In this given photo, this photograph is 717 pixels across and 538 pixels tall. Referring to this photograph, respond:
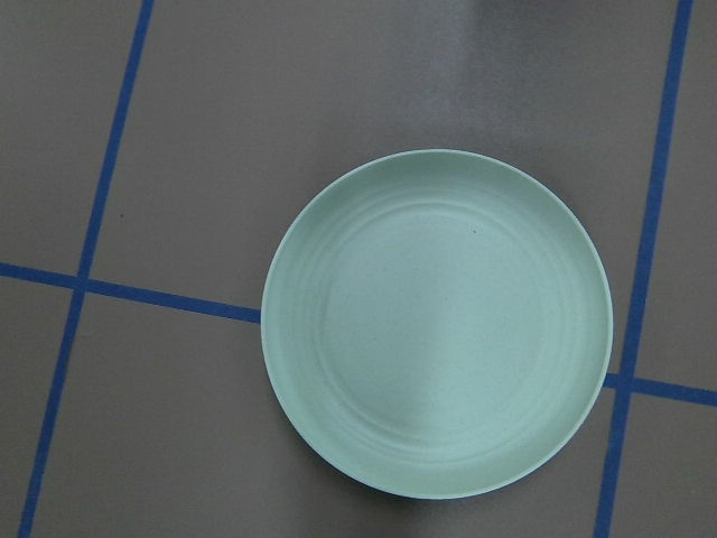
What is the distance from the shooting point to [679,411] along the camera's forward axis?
356 mm

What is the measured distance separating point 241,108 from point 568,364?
0.302 m

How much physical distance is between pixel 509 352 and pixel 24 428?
1.198 feet

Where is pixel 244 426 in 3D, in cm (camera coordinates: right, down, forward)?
(-8.3, 11.6, 37.8)

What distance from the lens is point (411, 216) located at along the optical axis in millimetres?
373

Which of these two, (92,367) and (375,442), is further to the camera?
(92,367)

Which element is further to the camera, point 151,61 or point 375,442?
point 151,61

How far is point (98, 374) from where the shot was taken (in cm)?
38.9

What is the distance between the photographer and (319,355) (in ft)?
1.212

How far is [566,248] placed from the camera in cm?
35.0

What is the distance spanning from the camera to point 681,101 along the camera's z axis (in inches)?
14.64

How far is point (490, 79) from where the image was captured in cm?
38.3

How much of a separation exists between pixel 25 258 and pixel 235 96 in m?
0.206

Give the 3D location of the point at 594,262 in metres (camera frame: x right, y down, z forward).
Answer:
(0.155, -0.003, 0.340)

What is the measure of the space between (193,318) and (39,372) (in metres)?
0.126

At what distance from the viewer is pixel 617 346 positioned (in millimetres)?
362

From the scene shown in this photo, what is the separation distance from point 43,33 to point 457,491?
468 mm

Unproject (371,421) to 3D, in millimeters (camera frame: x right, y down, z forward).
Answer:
(9, 109, 362)

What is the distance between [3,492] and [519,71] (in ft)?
1.635

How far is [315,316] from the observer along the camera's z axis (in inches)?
14.60

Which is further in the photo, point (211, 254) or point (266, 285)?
point (211, 254)
